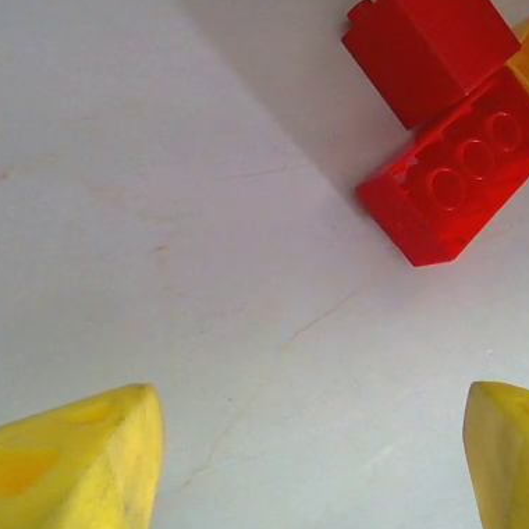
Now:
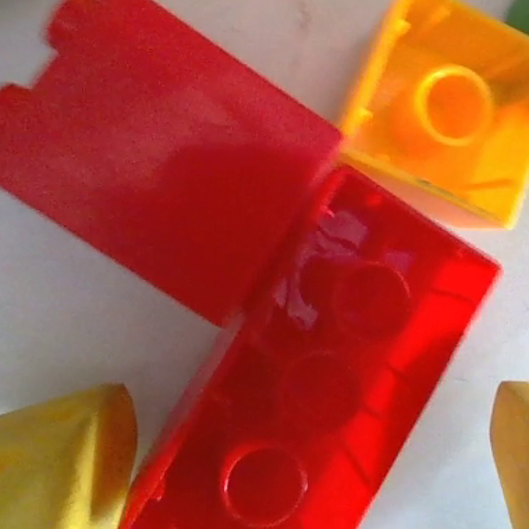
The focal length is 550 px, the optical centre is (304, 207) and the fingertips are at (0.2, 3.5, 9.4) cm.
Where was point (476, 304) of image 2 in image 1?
out of view
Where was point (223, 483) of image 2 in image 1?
[429, 181]
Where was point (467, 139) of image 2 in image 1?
out of view
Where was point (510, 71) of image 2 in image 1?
out of view
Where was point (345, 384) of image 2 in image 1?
[487, 161]
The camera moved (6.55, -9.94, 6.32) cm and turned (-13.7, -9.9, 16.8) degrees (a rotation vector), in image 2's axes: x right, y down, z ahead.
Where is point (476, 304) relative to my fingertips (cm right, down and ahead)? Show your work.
In image 1: out of view, so can't triangulate
Estimated depth ≈ 8.8 cm
Right of the camera = (x - centre x) * depth / focal length = (476 - 304) * 8.8 / 550 = 2.8 cm
Down from the camera = (y - centre y) * depth / focal length = (304 - 207) * 8.8 / 550 = 1.6 cm
Offset = (right, down, depth) - fingertips = (2.8, 1.6, 8.8) - (0.2, 3.5, 9.4) = (2.6, -1.9, -0.6) cm
Between the fingers? no
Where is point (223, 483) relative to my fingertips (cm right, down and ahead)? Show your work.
In image 1: (429, 181)
Lens distortion: small
With the camera's turn undone = (429, 181) rotated by (13.7, 9.9, -16.8) degrees = (507, -13)
Parallax in y = -13 - 483 = -496 px
Pixels from centre = -13 - 207 = -220 px
Depth = (focal length * move down - pixels from centre * move ahead) / parallax = (550 * (-9.94) - (-220) * 6.32) / (-496) = (-5467 - (-1390.4)) / (-496) = -4076.6 / (-496) = 8.2 cm
Right of the camera = (x - centre x) * depth / focal length = (223 - 304) * 8.2 / 550 = -1.2 cm
Down from the camera = (y - centre y) * depth / focal length = (483 - 207) * 8.2 / 550 = 4.1 cm
Offset = (right, down, depth) - fingertips = (-1.2, 4.1, 8.2) - (0.2, 3.5, 9.4) = (-1.4, 0.6, -1.2) cm
Between the fingers? yes
